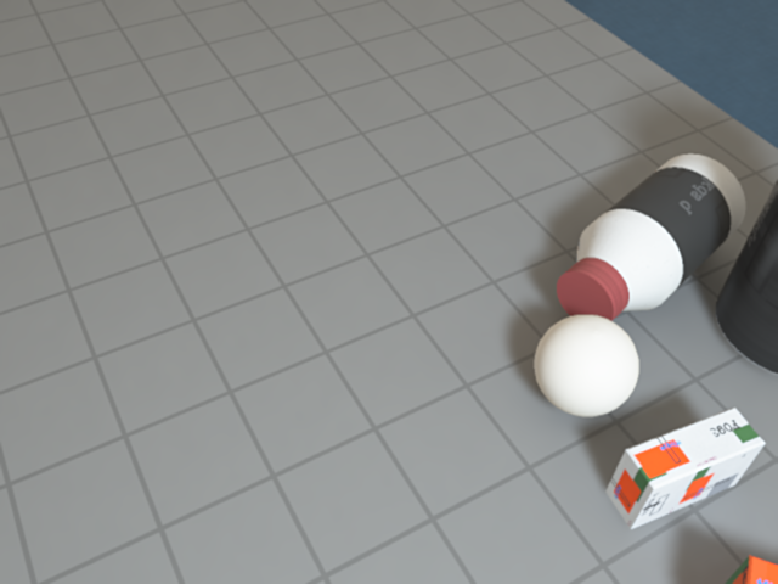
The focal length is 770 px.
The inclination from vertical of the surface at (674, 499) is 0°.
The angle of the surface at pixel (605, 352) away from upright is 67°.
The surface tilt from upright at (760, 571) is 90°.
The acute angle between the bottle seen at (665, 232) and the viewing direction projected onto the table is 43°.
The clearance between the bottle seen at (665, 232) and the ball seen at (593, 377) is 0.7 centimetres.
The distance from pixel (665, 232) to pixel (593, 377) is 8.4 centimetres.
